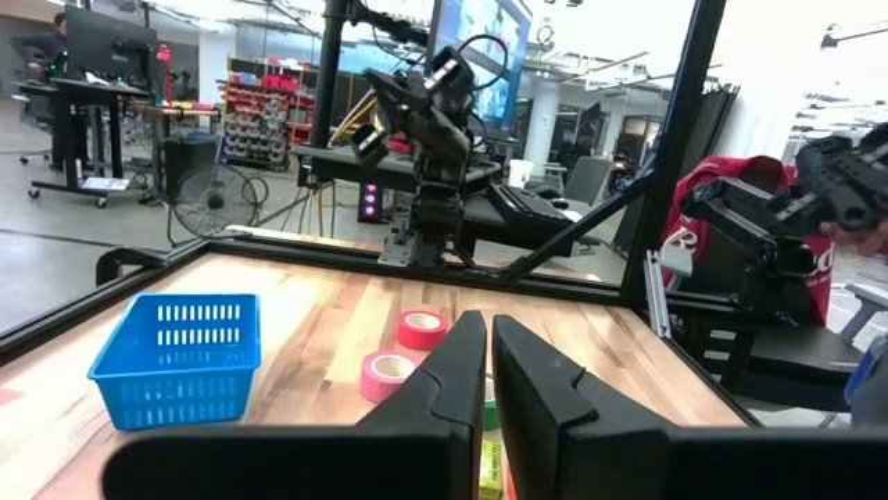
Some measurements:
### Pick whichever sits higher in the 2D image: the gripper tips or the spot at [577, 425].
the gripper tips

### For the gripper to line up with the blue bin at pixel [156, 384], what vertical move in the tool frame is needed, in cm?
down by 15.9

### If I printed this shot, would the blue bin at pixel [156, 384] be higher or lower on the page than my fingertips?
lower

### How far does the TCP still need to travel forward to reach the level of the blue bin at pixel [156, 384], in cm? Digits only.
19.8

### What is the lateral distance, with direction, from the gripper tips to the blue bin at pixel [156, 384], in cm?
left by 24.1

